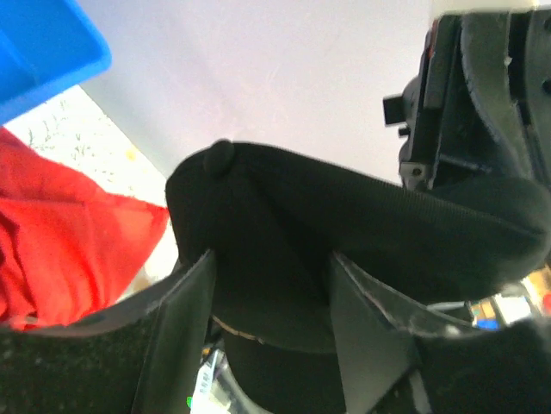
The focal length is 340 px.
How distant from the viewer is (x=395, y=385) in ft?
0.243

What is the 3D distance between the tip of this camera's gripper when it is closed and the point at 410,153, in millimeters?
131

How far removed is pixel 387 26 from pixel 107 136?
524mm

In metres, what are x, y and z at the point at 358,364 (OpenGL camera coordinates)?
(0.026, -0.049, -0.107)

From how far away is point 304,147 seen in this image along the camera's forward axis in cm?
69.9

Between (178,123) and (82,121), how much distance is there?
17.5 cm

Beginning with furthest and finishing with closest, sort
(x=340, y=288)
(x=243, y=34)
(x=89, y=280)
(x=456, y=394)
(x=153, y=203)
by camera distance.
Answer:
1. (x=153, y=203)
2. (x=243, y=34)
3. (x=89, y=280)
4. (x=340, y=288)
5. (x=456, y=394)

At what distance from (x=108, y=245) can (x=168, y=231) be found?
17.4 cm

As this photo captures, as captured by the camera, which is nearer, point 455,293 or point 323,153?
point 455,293

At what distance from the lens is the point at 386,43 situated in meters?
0.555

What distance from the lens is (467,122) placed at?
0.193 metres

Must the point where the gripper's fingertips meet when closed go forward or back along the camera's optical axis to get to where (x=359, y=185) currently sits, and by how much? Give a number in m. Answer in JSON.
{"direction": "back", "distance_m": 0.024}

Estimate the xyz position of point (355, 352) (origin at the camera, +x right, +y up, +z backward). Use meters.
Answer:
(0.026, -0.046, -0.110)

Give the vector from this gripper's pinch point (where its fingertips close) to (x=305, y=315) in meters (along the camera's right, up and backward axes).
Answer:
(0.016, -0.028, -0.001)

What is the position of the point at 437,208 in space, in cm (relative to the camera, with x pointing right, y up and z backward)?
(6.0, 0.1, -12.4)

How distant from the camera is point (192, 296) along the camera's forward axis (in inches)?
4.68

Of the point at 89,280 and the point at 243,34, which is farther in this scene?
the point at 243,34

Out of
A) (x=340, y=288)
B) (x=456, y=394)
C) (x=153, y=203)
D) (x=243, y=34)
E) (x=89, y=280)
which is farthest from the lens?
(x=153, y=203)

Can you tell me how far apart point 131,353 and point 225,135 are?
0.654 metres

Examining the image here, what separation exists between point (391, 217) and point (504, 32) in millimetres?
130

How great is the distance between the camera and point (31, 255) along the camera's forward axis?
1.250ft

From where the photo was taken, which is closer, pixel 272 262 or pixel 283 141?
pixel 272 262

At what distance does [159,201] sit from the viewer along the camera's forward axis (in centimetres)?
67.8

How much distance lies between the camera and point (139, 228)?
575 millimetres

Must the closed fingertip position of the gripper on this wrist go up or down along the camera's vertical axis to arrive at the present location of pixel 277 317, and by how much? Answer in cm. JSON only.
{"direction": "down", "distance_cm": 3.0}

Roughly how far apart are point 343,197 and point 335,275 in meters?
0.031

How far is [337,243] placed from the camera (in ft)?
0.457
